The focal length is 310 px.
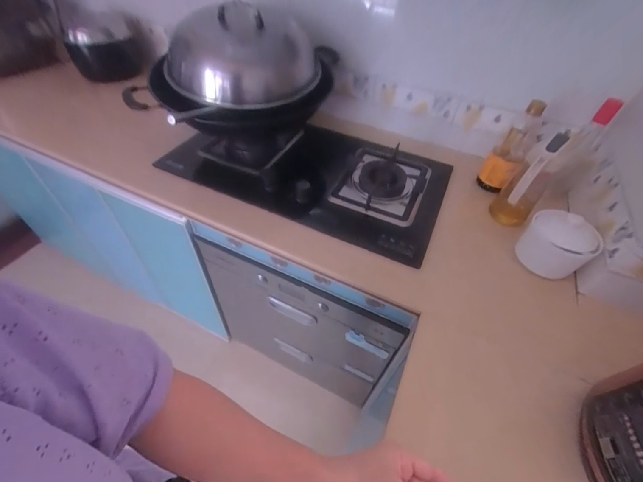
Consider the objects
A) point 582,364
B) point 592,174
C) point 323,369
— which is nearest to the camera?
point 582,364

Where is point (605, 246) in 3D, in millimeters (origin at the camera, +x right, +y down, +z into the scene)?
(521, 10, 565)

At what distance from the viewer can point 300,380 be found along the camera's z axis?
128.3 cm

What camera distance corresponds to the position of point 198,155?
0.831 metres

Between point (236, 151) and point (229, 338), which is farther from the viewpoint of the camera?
point (229, 338)

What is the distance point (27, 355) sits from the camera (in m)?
0.189

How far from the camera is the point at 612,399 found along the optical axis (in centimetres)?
38.2

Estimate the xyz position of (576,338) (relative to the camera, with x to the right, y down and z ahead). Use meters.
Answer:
(0.509, 0.195, 0.616)

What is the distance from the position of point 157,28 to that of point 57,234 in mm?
853

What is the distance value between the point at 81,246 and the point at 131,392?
123.5 centimetres

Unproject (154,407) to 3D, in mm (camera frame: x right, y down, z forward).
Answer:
(-154, 154, 284)

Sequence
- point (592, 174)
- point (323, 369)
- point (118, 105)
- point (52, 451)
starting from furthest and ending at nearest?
point (118, 105) > point (323, 369) > point (592, 174) > point (52, 451)

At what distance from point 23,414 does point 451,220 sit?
2.431 feet

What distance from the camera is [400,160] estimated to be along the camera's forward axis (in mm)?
838

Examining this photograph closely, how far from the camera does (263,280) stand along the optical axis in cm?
79.7

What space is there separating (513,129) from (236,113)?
62.4 cm

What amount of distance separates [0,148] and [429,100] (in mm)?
1395

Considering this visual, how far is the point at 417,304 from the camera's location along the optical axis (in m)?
0.658

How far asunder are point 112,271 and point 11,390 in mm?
1281

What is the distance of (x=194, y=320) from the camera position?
1.339 m

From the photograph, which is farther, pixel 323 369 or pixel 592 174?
pixel 323 369

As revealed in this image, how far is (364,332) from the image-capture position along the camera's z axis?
743 mm

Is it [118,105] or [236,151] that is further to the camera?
[118,105]
